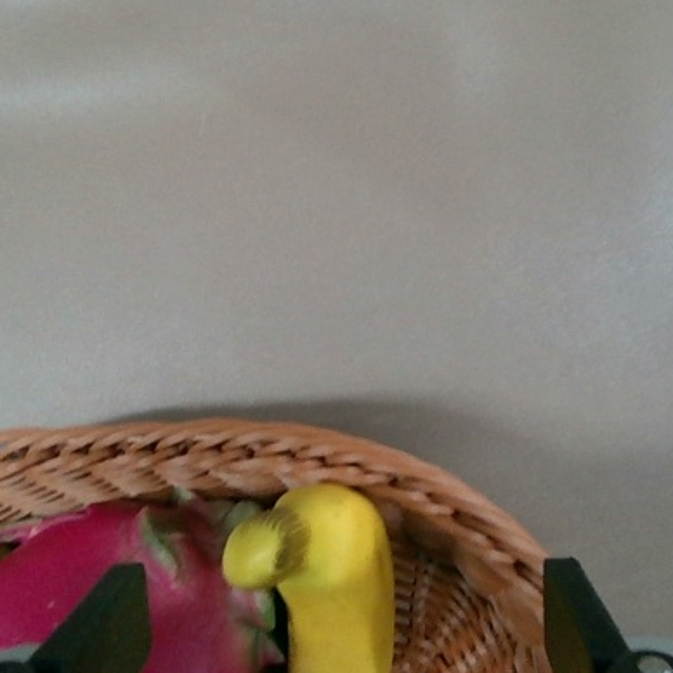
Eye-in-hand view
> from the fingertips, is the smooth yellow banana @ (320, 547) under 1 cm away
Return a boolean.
false
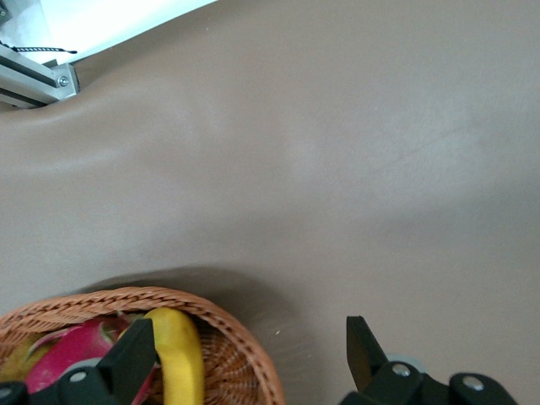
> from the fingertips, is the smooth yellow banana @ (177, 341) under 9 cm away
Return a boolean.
false
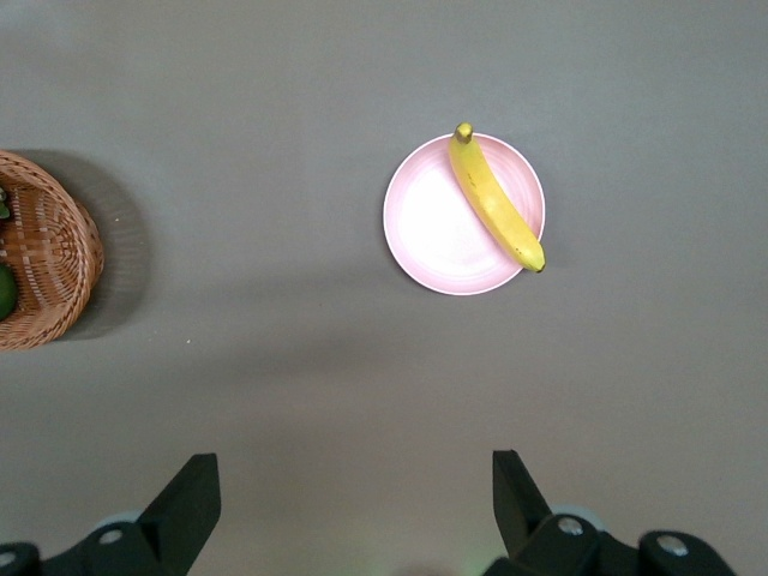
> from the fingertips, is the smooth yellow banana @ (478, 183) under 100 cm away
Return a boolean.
true
